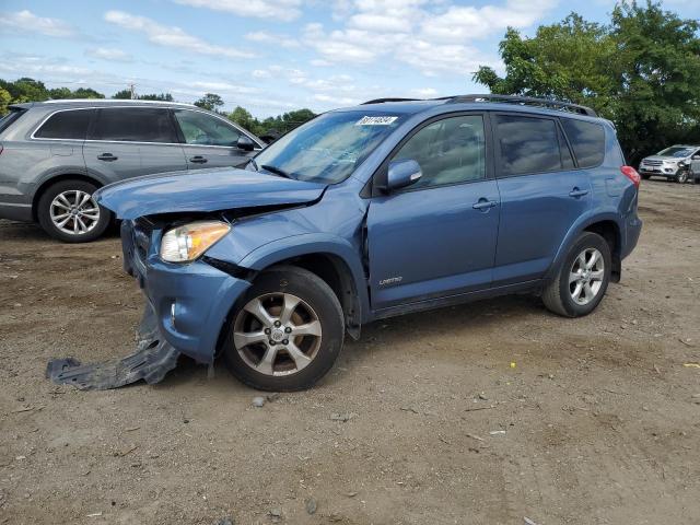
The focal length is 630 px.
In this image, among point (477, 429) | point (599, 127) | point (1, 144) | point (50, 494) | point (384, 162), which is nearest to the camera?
point (50, 494)

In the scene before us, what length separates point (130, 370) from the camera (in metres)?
3.85

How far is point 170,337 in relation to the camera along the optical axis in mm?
3541

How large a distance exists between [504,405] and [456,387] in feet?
1.08

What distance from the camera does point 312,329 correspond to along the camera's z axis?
3682mm

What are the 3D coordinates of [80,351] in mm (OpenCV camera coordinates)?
(-1849, 611, 4316)

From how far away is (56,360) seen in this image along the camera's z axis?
4070mm

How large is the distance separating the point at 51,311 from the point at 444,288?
127 inches

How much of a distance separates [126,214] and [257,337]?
3.26 ft

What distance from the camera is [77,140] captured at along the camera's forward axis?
7.92m

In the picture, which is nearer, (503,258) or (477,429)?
(477,429)

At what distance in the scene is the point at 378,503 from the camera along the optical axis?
2742mm

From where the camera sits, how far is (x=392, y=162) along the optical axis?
397cm

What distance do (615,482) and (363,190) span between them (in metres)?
2.11

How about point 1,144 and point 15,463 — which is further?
point 1,144

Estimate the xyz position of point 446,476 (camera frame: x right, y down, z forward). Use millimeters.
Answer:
(455, 1006, 2961)

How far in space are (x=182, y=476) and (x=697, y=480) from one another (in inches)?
94.9

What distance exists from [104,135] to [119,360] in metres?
4.92

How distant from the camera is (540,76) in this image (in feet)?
99.2

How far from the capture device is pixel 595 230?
5.38 metres

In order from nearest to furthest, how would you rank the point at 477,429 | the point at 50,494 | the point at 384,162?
1. the point at 50,494
2. the point at 477,429
3. the point at 384,162

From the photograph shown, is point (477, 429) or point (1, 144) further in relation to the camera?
point (1, 144)

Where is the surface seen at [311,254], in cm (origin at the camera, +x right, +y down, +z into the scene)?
(-23, -5, 375)
